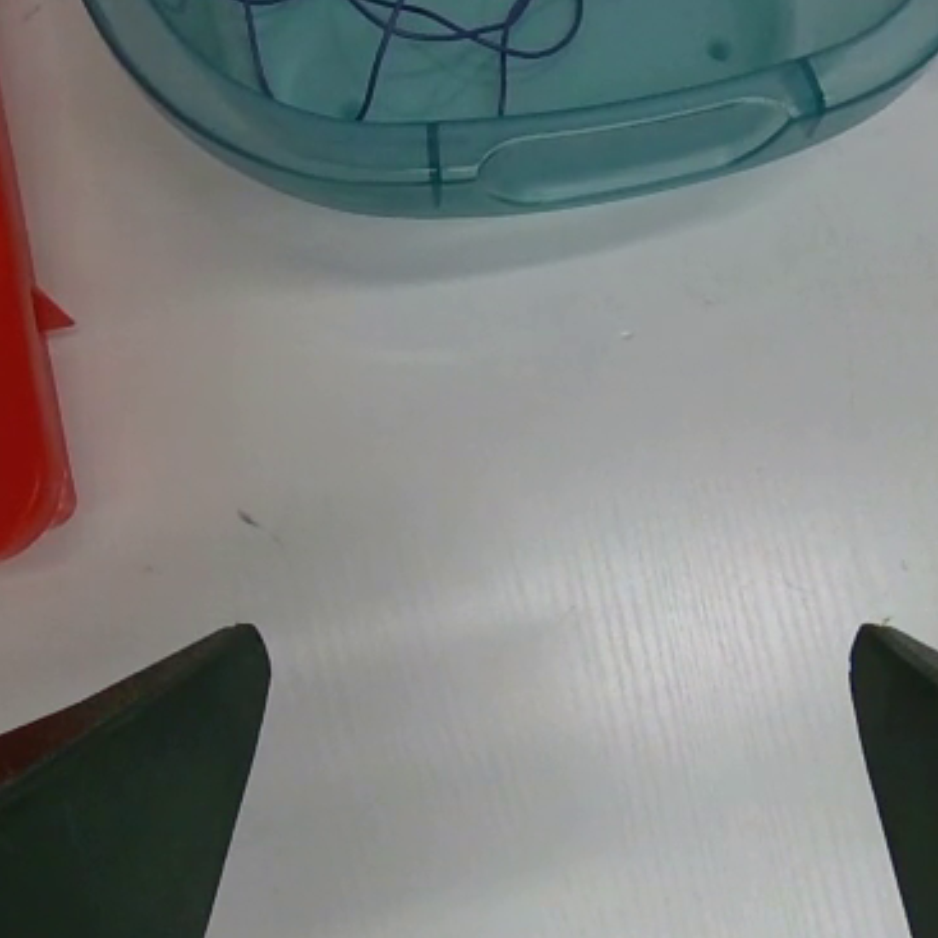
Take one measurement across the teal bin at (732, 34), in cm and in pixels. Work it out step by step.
True size ≈ 20.6 cm
Edge pixels: (121, 61), (929, 61)
Size in the image = 929 - 121 = 808 px
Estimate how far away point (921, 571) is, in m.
0.336
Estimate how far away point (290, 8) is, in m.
0.326
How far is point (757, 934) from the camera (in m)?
0.317
